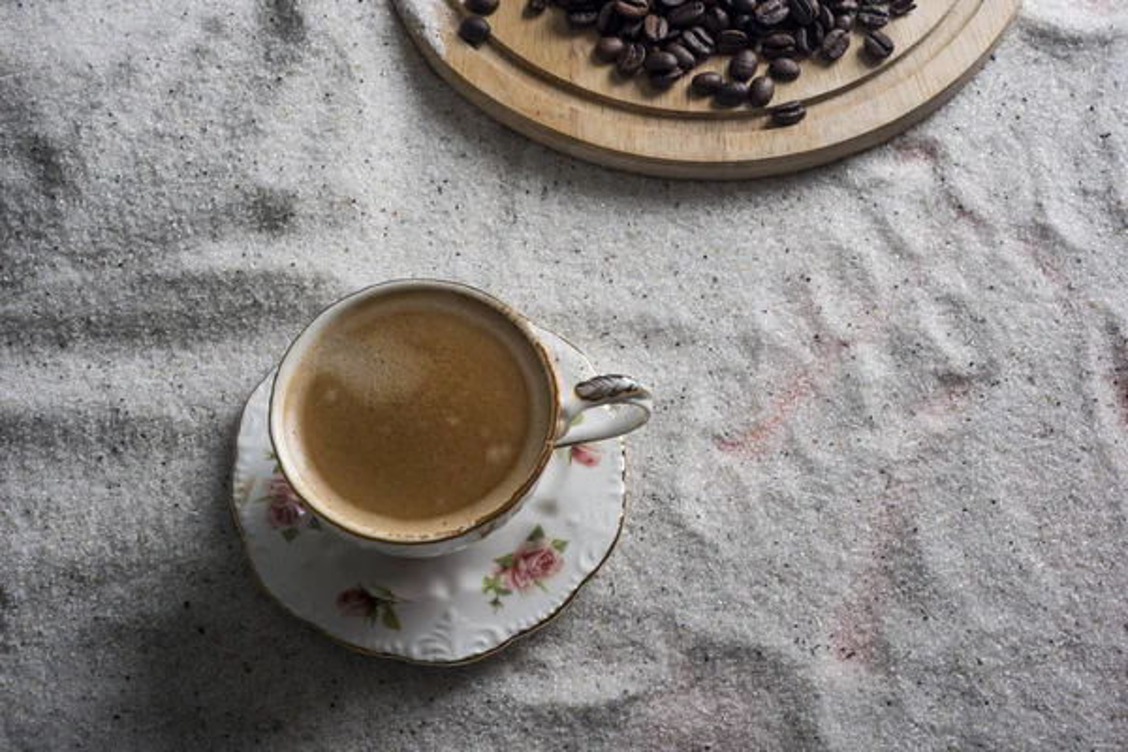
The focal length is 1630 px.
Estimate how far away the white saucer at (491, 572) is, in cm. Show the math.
Edges: (230, 468), (618, 540)
Real size ≈ 13.0 cm
Size in the image = √((618 − 230)² + (540 − 468)²) = 395 px
Distance from the camera = focal length × real size / size in the image = 1630 × 13.0 / 395 = 53.6 cm
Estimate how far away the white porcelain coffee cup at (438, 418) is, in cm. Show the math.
Edges: (268, 410), (653, 410)
Real size ≈ 11.8 cm
Size in the image = 653 − 268 = 385 px
Distance from the camera = focal length × real size / size in the image = 1630 × 11.8 / 385 = 50.0 cm
